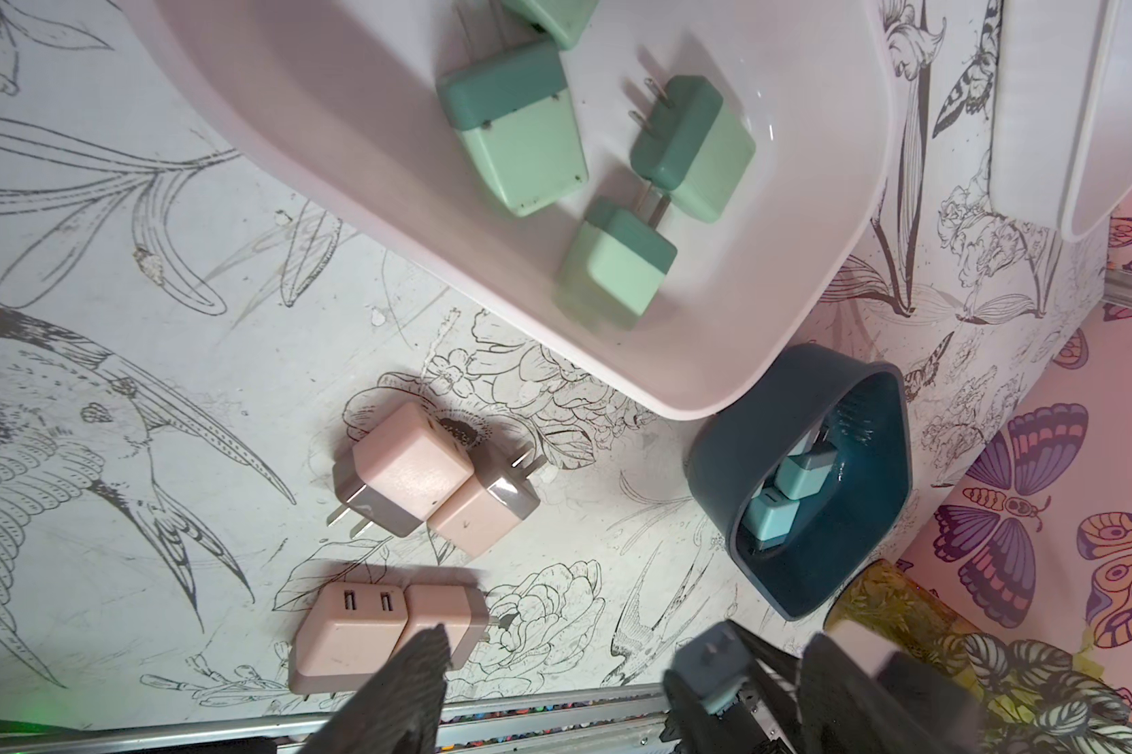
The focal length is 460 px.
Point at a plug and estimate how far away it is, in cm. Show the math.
Pixel: (405, 466)
Edge pixels: (355, 444), (427, 518)
Size in the image = sqrt((427 - 355)**2 + (518 - 444)**2) = 103 px
Physical size ~ 4.4 cm
Distance = focal length * physical size / size in the image = 460 * 4.4 / 103 = 19.7 cm
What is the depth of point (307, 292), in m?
0.175
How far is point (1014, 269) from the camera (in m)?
0.487
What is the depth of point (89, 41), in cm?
12.4
